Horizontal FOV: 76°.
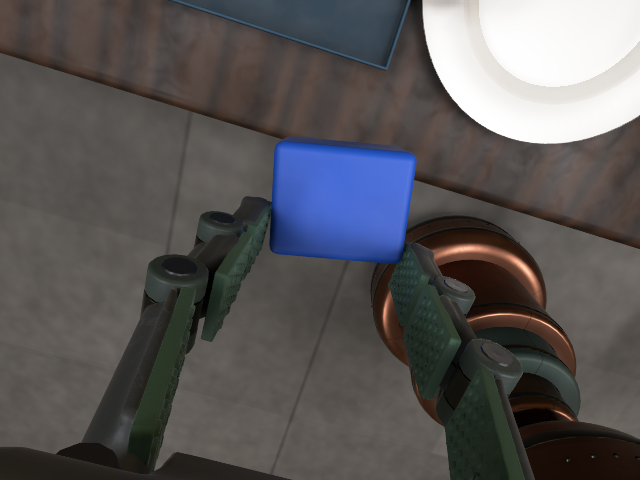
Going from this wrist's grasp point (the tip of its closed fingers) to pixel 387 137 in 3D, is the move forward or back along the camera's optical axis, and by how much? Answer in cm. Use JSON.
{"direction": "forward", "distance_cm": 27.0}

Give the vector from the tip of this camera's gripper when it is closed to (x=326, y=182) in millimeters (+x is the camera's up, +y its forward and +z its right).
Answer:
(34, 0, -2)

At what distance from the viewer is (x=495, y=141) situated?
0.437m

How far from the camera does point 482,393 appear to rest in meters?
0.102

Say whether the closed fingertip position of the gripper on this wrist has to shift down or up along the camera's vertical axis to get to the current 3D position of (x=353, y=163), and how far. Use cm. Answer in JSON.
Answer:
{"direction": "up", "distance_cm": 4.2}

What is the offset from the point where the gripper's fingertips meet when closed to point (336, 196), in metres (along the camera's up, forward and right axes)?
(0.028, 0.001, 0.002)

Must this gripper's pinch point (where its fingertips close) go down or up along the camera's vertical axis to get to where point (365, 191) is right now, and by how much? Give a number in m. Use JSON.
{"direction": "up", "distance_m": 0.030}

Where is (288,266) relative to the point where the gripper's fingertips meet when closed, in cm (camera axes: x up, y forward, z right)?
(-8.1, 122.5, -11.3)

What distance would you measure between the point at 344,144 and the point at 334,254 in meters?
0.049

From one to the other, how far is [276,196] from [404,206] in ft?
0.179

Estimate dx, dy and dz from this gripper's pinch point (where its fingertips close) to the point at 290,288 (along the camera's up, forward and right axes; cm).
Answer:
(-16.0, 125.7, -10.9)

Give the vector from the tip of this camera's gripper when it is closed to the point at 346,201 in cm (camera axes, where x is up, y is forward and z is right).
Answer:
(2.6, 0.2, 0.6)

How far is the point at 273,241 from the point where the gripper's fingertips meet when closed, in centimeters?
2.8

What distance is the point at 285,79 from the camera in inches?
16.63

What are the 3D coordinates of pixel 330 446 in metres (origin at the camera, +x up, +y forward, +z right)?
(-0.865, 1.701, 0.044)

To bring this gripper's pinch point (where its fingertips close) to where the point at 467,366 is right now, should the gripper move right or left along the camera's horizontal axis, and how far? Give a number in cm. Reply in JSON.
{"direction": "right", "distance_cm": 3.7}

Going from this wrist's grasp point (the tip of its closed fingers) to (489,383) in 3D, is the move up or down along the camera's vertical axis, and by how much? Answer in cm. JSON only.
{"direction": "down", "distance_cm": 2.7}

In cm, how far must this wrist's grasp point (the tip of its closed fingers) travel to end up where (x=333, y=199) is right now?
2.7

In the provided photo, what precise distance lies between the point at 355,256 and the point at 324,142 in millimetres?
52

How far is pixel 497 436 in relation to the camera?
87mm
